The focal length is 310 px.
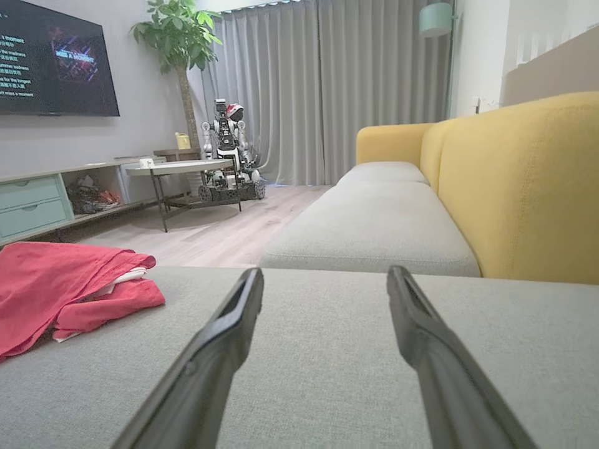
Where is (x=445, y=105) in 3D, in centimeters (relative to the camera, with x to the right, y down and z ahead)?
(142.0, -116.4, 289.0)

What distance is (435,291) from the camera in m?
0.435

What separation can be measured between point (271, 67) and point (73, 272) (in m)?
3.253

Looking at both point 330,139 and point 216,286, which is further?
point 330,139

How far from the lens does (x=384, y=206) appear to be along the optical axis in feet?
3.234

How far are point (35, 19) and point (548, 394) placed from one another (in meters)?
2.743

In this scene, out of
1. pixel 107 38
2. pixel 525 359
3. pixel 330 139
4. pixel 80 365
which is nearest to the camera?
pixel 525 359

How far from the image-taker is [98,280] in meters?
0.457

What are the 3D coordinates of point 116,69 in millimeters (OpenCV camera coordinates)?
(-1395, -1185, 2390)

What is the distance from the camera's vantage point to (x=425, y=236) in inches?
28.67

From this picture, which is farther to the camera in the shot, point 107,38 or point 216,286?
point 107,38

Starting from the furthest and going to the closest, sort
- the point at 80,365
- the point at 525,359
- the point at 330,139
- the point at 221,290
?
the point at 330,139 → the point at 221,290 → the point at 80,365 → the point at 525,359

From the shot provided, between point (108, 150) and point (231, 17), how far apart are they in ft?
6.305

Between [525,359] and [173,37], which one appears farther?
[173,37]

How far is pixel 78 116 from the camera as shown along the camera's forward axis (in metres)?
2.116

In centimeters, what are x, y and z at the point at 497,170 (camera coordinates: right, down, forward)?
(41.9, -11.4, 62.0)

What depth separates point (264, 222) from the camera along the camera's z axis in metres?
2.128

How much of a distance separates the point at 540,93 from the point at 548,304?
1027 mm

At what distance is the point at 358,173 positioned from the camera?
6.228 ft

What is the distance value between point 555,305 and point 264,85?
339.1 centimetres

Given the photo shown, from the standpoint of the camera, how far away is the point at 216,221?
90.54 inches

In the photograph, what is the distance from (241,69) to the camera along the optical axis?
10.827ft

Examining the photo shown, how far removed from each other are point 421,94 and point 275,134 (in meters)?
1.562
